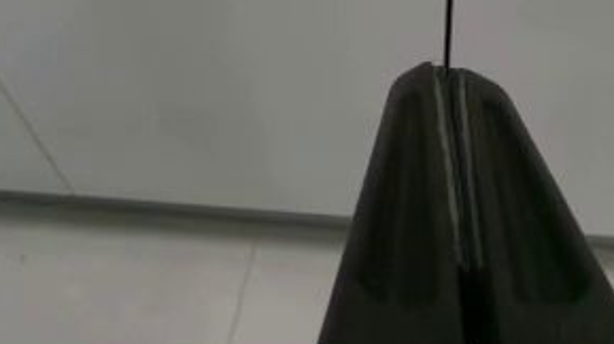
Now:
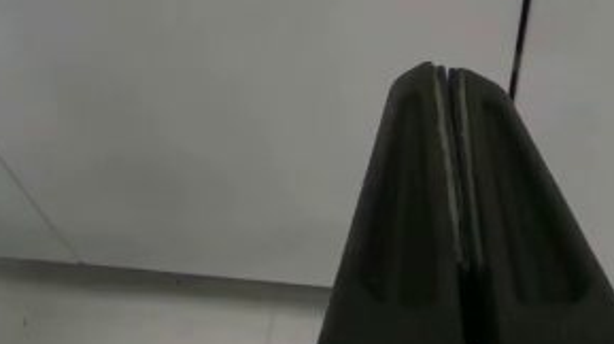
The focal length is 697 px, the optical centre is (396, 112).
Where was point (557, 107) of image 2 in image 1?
[493, 21]
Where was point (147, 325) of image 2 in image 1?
[135, 258]
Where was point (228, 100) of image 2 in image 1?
[203, 19]
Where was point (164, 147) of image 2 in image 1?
[148, 69]
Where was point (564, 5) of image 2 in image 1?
out of view
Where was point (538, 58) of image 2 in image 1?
out of view
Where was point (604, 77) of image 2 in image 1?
out of view
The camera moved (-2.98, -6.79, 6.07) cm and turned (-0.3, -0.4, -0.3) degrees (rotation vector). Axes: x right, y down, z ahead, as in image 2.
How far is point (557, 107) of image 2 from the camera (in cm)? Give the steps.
Match in image 1: (493, 21)
Lens distortion: small
Without the rotation = (493, 21) rotated by (0.3, 0.4, 0.3) degrees = (499, 18)
Disparity in y = 18 - 107 = -89 px
Pixels from centre = 18 - 112 = -94 px
Depth = (focal length * move down - pixels from centre * move ahead) / disparity = (697 * (-6.79) - (-94) * 6.07) / (-89) = (-4732.63 - (-570.58)) / (-89) = -4162.05 / (-89) = 46.8 cm
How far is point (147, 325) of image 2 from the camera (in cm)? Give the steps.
Match in image 1: (135, 258)
Lens distortion: small
Without the rotation = (135, 258) rotated by (0.3, 0.4, 0.3) degrees = (140, 252)
Disparity in y = 252 - 325 = -73 px
Pixels from centre = 252 - 112 = 140 px
Depth = (focal length * move down - pixels from centre * move ahead) / disparity = (697 * (-6.79) - 140 * 6.07) / (-73) = (-4732.63 - 849.8) / (-73) = -5582.43 / (-73) = 76.5 cm
